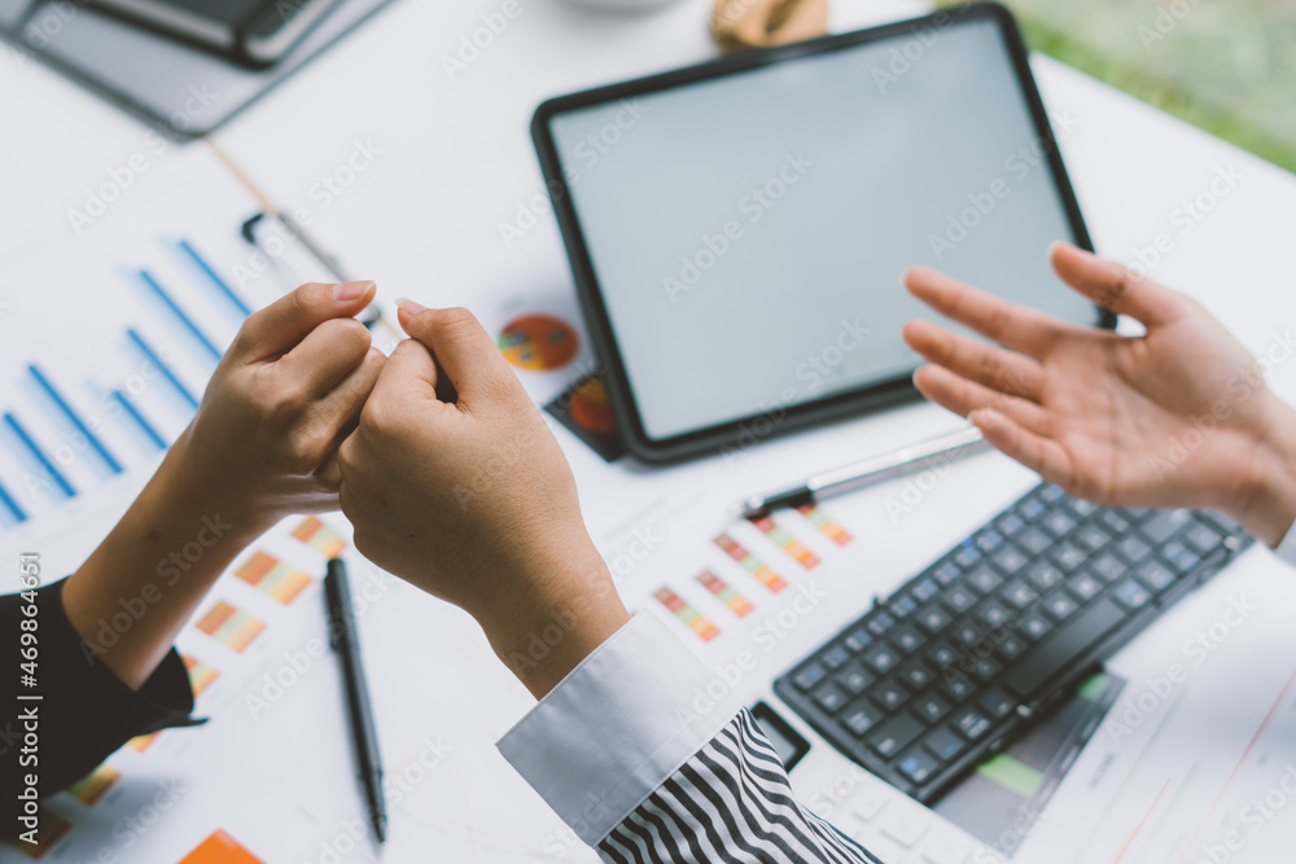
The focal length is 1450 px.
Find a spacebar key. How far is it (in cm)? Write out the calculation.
Position in the image: (1063, 647)
Edges: (1008, 688), (1119, 606)
Apparent size = √((1119 − 1008)² + (688 − 606)²) = 138 px
Real size ≈ 6.2 cm
Distance from the camera = focal length × real size / apparent size = 1450 × 6.2 / 138 = 65.1 cm
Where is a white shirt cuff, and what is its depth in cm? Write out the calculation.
Position in the image: (617, 727)
Edges: (542, 797), (692, 654)
Apparent size = √((692 − 542)² + (797 − 654)²) = 207 px
Real size ≈ 8.1 cm
Distance from the camera = focal length × real size / apparent size = 1450 × 8.1 / 207 = 56.7 cm
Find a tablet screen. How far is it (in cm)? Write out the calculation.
Position in the image: (806, 216)
Edges: (600, 286), (1063, 131)
Apparent size = √((1063 − 600)² + (286 − 131)²) = 488 px
Real size ≈ 24.9 cm
Distance from the camera = focal length × real size / apparent size = 1450 × 24.9 / 488 = 74.0 cm
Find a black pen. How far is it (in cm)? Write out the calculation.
Position in the image: (355, 691)
Edges: (332, 558), (384, 841)
Apparent size = √((384 − 332)² + (841 − 558)²) = 288 px
Real size ≈ 12.6 cm
Distance from the camera = focal length × real size / apparent size = 1450 × 12.6 / 288 = 63.4 cm
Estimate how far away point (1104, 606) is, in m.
0.668
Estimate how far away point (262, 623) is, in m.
0.653
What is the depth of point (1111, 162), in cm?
82.9
